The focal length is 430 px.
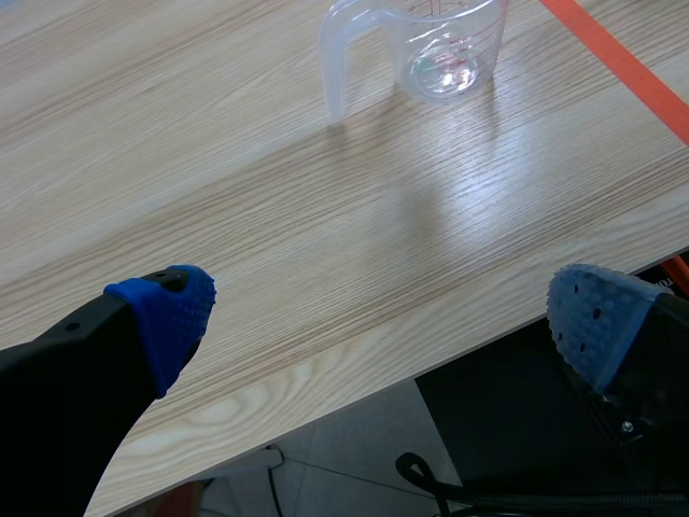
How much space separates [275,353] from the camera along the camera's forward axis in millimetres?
276

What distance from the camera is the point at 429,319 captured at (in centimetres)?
26.3

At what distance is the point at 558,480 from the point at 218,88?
494mm

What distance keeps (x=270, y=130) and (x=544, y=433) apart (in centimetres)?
39.5

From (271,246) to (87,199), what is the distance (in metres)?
0.18

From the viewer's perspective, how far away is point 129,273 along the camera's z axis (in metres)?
0.32

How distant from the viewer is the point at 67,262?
1.120 feet

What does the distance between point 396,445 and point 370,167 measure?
2.516 feet

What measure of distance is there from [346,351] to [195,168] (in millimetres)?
201

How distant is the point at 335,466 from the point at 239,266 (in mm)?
767

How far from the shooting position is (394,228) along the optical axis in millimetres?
291

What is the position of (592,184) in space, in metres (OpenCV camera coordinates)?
(0.159, -0.054, 0.272)

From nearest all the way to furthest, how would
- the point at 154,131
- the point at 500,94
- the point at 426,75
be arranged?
1. the point at 426,75
2. the point at 500,94
3. the point at 154,131

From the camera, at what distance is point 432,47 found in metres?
0.26

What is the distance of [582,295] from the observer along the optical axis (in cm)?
9.4

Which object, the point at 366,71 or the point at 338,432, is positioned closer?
the point at 366,71

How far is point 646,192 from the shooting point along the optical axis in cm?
26.3

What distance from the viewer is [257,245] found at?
0.31 m

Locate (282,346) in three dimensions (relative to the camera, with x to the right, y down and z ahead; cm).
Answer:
(-4.3, 5.2, 27.7)

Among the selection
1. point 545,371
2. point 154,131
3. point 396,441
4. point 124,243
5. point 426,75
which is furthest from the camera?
point 396,441

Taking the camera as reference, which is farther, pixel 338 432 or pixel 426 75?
pixel 338 432

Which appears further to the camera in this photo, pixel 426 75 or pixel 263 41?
pixel 263 41

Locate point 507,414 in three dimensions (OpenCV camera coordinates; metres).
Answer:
(0.169, 0.156, 0.447)
